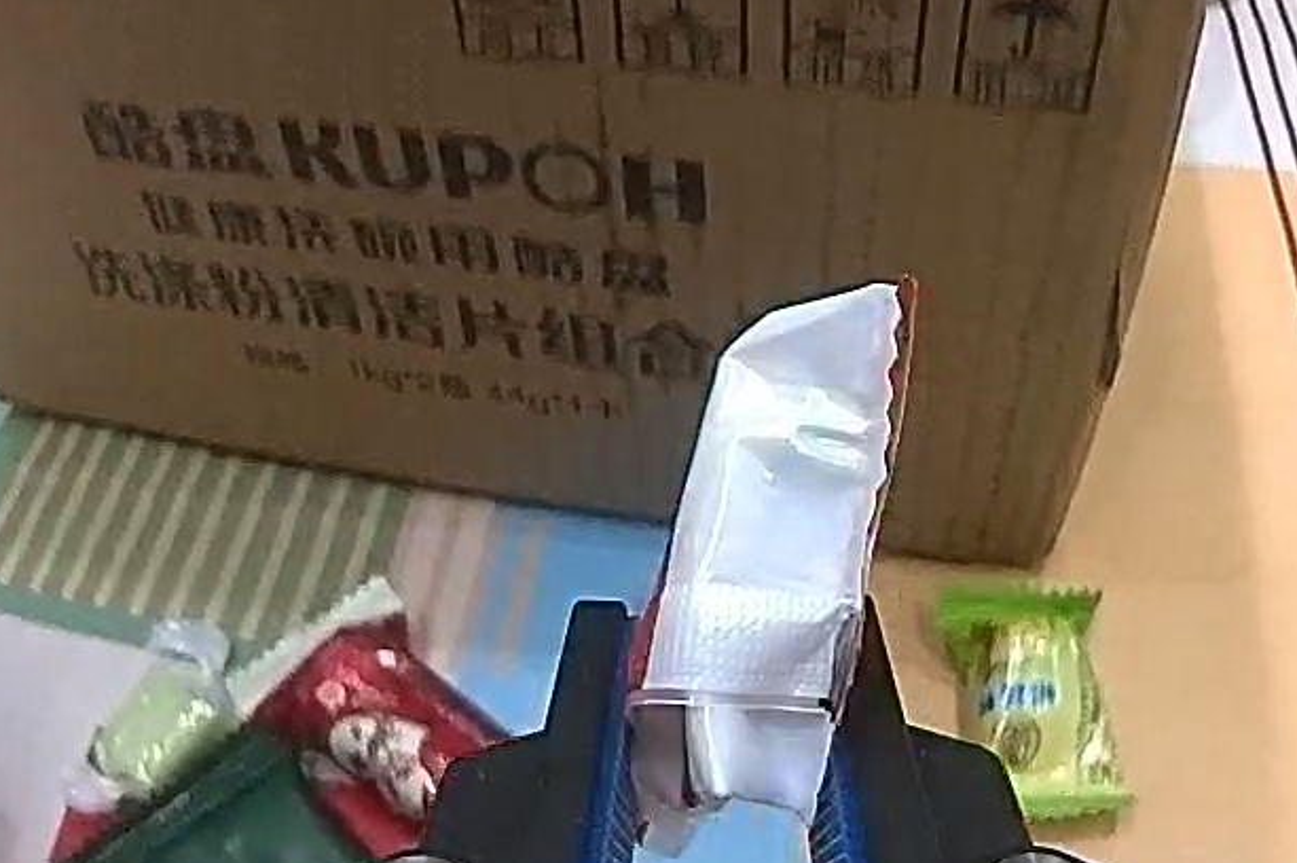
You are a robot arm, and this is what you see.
The red packet seen at (362, 713), compared to the white snack packet seen at (775, 544), appears on the left side in the image.
If the robot picked up the white snack packet seen at (775, 544), it would carry it to the small green candy by moving it to the right in the frame.
Along the image's vertical axis, the red packet seen at (362, 713) is displaced from the white snack packet seen at (775, 544) in this direction: down.
